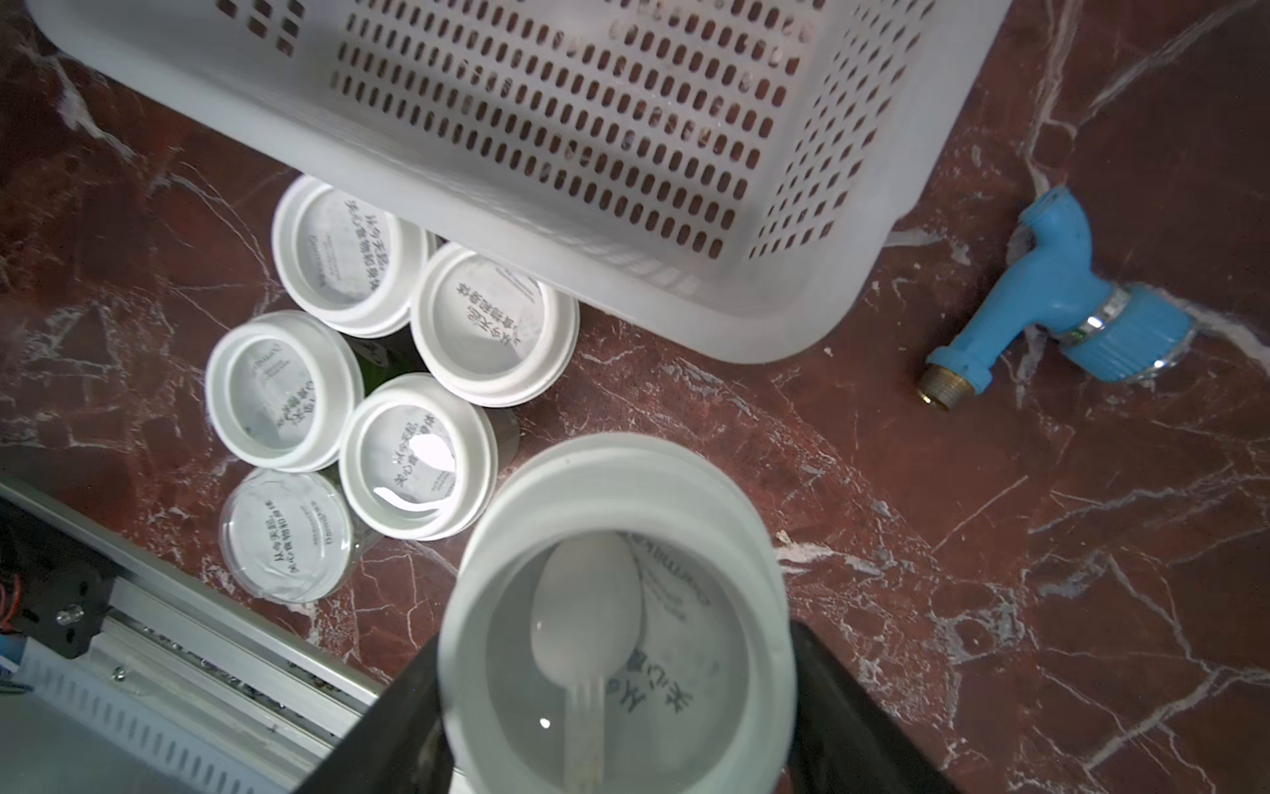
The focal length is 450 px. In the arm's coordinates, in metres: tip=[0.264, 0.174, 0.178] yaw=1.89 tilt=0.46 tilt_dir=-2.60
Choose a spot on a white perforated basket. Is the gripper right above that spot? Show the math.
White perforated basket: at (685, 155)
Where the gripper would land: (657, 477)
Offset right in the picture: about 0.015 m
Offset up in the picture: about 0.167 m
Picture right, in the arm's axes = (cos(yaw), sin(yaw)) = (cos(1.89), sin(1.89)) = (-0.314, 0.949)
Picture up, in the arm's axes = (-sin(yaw), cos(yaw)) = (-0.949, -0.314)
Move = offset right * picture right + offset up * picture up = 0.015 * (-0.314, 0.949) + 0.167 * (-0.949, -0.314) = (-0.163, -0.038) m
New position = tip + move = (0.264, 0.174) + (-0.163, -0.038) = (0.101, 0.136) m
Distance to move = sqrt((-0.163)^2 + (-0.038)^2) = 0.167 m
Lined up (within 0.02 m)? 0.167 >= 0.02, so no
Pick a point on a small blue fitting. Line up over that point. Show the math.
Small blue fitting: at (1122, 329)
Where the gripper would land: (657, 477)
Offset right in the picture: about 0.206 m
Offset up in the picture: about 0.075 m
Picture right, in the arm's axes = (cos(yaw), sin(yaw)) = (cos(1.89), sin(1.89)) = (-0.314, 0.949)
Picture up, in the arm's axes = (-sin(yaw), cos(yaw)) = (-0.949, -0.314)
Move = offset right * picture right + offset up * picture up = 0.206 * (-0.314, 0.949) + 0.075 * (-0.949, -0.314) = (-0.136, 0.172) m
New position = tip + move = (0.264, 0.174) + (-0.136, 0.172) = (0.128, 0.346) m
Distance to move = sqrt((-0.136)^2 + 0.172^2) = 0.219 m
Already lined up (within 0.02 m)? 0.219 >= 0.02, so no
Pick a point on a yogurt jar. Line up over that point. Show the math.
Yogurt jar: at (491, 323)
Where the gripper would land: (657, 477)
Offset right in the picture: about -0.073 m
Offset up in the picture: about 0.077 m
Picture right, in the arm's axes = (cos(yaw), sin(yaw)) = (cos(1.89), sin(1.89)) = (-0.314, 0.949)
Picture up, in the arm's axes = (-sin(yaw), cos(yaw)) = (-0.949, -0.314)
Move = offset right * picture right + offset up * picture up = -0.073 * (-0.314, 0.949) + 0.077 * (-0.949, -0.314) = (-0.050, -0.093) m
New position = tip + move = (0.264, 0.174) + (-0.050, -0.093) = (0.214, 0.081) m
Distance to move = sqrt((-0.050)^2 + (-0.093)^2) = 0.106 m
Already lined up (within 0.02 m)? 0.106 >= 0.02, so no
